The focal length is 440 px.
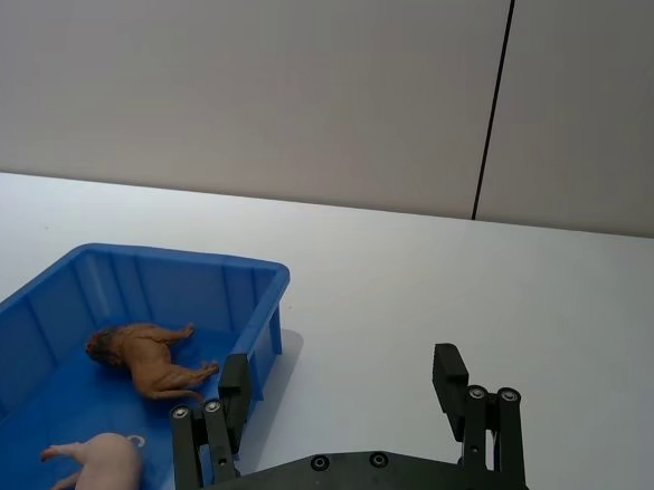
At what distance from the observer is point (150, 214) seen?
54.9 cm

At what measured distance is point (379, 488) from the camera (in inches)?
4.12

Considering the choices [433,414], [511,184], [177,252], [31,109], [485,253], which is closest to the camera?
[433,414]

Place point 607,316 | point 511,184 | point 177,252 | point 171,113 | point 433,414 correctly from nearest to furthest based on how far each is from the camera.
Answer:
point 433,414 → point 177,252 → point 607,316 → point 511,184 → point 171,113

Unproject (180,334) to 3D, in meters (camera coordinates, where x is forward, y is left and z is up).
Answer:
(0.326, 0.109, -0.066)

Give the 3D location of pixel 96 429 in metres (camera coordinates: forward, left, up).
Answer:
(0.285, 0.150, -0.121)

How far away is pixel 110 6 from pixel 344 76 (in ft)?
0.945

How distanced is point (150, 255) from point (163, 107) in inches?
11.69

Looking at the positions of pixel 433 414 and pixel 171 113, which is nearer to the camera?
pixel 433 414

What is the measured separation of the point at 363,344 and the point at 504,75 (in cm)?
31.8

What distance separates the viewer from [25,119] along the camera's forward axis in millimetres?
613

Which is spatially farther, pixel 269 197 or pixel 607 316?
pixel 269 197

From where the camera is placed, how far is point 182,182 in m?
0.616

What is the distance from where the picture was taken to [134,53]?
0.534 m

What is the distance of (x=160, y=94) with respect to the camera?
55.5 centimetres

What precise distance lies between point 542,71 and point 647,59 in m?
0.092

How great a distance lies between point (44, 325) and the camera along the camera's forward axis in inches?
12.38

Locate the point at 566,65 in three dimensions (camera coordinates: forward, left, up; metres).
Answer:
(0.440, -0.241, 0.181)

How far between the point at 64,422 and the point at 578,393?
0.358 meters

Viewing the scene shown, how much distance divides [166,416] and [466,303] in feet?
0.881

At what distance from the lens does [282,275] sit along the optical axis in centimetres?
31.7

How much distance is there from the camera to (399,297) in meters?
0.411

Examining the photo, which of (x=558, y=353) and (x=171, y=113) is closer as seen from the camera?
(x=558, y=353)
